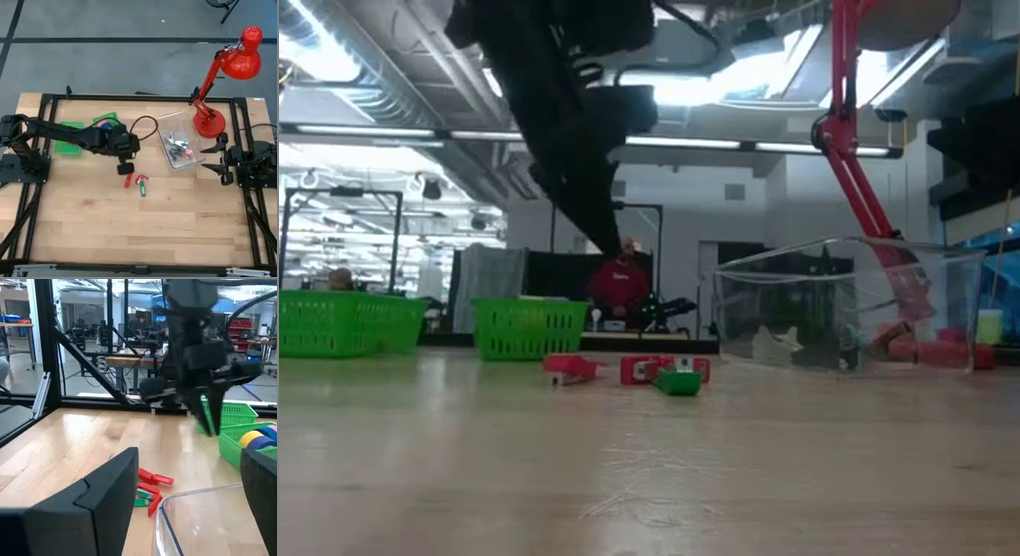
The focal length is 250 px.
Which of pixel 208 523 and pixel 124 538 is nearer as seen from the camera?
pixel 124 538

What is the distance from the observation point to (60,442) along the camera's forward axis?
57.0 centimetres

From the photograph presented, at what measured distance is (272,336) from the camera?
13.872 feet

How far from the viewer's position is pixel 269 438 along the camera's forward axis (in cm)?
44.2

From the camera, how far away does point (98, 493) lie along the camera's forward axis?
2.63 inches

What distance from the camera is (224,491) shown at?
0.390 metres

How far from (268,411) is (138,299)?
281.8 cm

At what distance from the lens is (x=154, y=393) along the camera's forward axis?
0.347 metres

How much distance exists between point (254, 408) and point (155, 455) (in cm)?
43.0

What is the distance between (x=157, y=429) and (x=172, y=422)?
6.7 cm

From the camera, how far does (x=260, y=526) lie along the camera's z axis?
8.3 cm

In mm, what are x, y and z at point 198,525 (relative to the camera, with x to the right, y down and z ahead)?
(80, 145, 325)

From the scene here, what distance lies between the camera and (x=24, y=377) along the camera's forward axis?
12.096 ft

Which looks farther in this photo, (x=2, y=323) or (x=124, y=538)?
(x=2, y=323)

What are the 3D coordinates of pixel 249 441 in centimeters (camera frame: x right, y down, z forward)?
(21.1, 4.5, 45.1)

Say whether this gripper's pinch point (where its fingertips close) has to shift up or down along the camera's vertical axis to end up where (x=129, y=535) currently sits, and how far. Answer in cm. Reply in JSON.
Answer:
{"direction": "down", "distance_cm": 12.9}

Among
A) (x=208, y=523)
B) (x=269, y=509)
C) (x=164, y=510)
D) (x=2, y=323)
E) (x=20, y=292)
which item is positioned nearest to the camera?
(x=269, y=509)

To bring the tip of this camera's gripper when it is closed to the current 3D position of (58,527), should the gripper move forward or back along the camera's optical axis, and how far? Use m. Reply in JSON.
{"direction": "back", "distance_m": 0.062}

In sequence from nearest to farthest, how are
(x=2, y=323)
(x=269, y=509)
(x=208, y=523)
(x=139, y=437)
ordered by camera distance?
(x=269, y=509) → (x=208, y=523) → (x=139, y=437) → (x=2, y=323)

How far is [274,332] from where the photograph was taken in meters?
4.250

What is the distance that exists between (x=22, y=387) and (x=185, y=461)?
10.186 feet

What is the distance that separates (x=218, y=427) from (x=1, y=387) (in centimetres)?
75.4

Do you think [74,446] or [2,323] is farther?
[2,323]

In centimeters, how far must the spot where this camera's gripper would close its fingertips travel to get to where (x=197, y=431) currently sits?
54.0

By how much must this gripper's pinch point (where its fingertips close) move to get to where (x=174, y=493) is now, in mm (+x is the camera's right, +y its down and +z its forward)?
(35, 102, 283)

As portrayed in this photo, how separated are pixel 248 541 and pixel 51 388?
2.196ft

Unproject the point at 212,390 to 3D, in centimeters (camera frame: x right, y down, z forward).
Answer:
(10.7, -3.9, 35.0)
